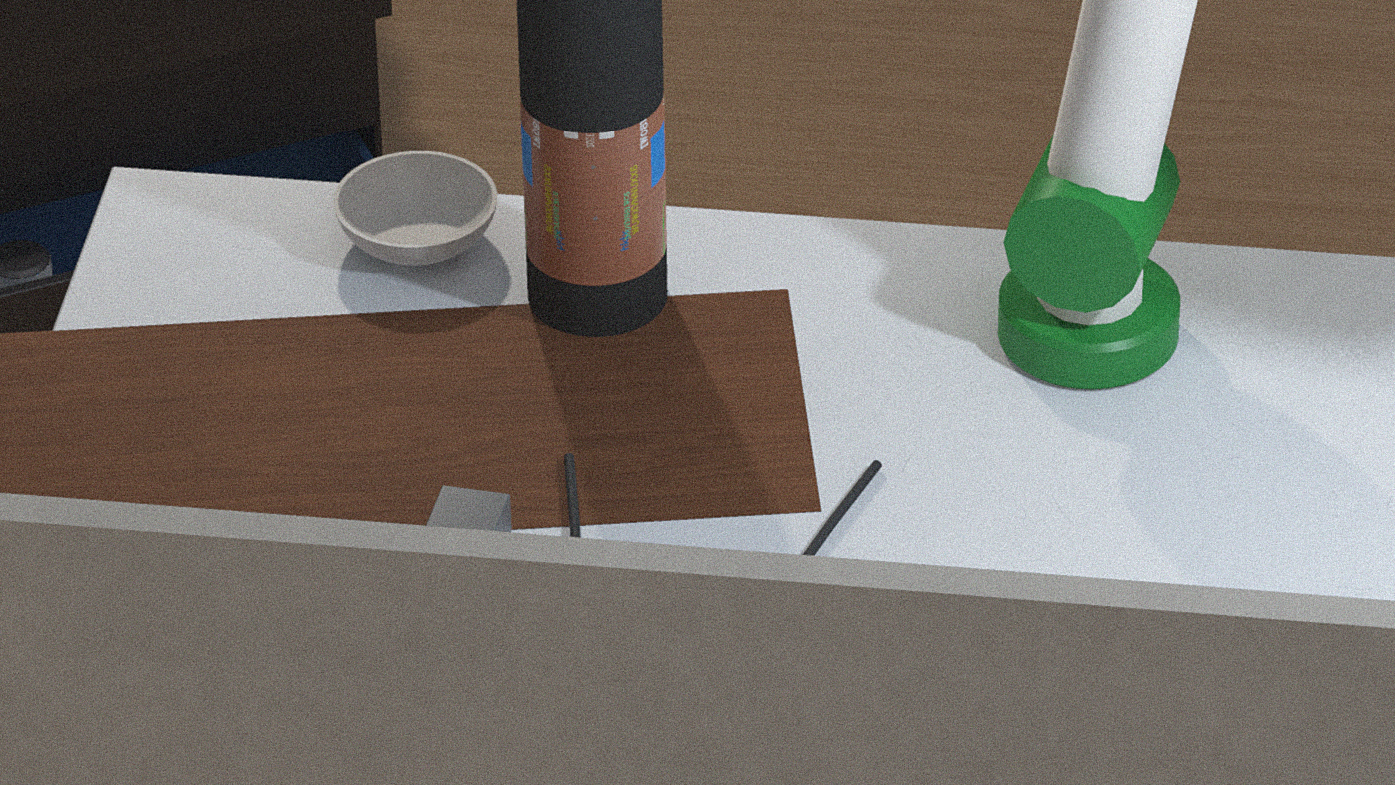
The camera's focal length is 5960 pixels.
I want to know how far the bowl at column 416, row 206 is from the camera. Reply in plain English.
Depth: 3.82 meters.
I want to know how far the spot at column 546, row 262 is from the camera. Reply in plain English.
Depth: 3.69 meters.
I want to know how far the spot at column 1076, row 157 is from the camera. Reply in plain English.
Depth: 3.59 meters.
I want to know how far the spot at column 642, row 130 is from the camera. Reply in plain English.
Depth: 3.63 meters.
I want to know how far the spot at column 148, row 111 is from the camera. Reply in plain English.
Depth: 5.04 meters.
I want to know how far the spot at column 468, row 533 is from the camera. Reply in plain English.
Depth: 2.81 meters.
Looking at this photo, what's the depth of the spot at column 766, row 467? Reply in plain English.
Close to 3.61 meters.
